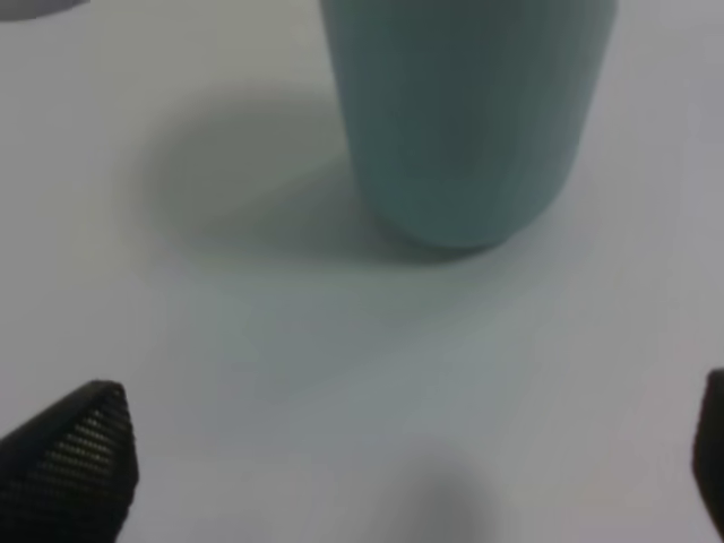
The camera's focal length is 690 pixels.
| depth reading for the point at 325,411 (centimetres) | 16.5 |
| the point at 524,241 camera range (centimetres) | 19.0 |
| spatial distance the point at 600,476 to the point at 524,241 (centimetres) | 6.6 |
